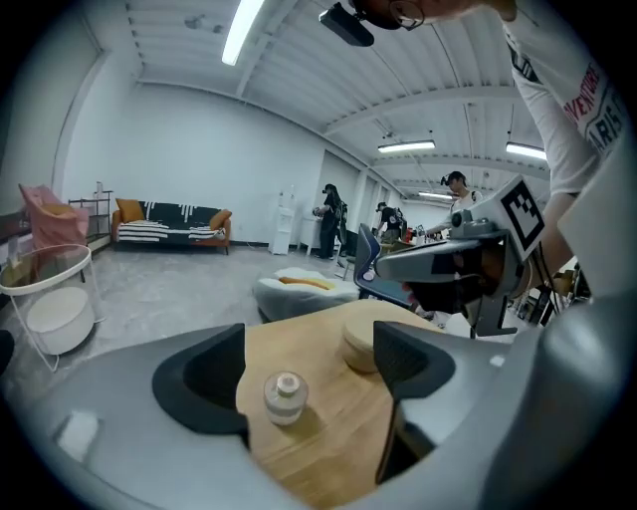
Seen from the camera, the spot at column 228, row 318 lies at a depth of 92 centimetres.
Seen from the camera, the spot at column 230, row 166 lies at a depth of 224 centimetres.
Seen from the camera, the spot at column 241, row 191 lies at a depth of 249 centimetres.
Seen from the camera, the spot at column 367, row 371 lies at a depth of 29 centimetres.
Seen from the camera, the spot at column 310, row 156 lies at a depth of 307 centimetres.
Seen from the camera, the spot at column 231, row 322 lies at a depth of 89 centimetres.
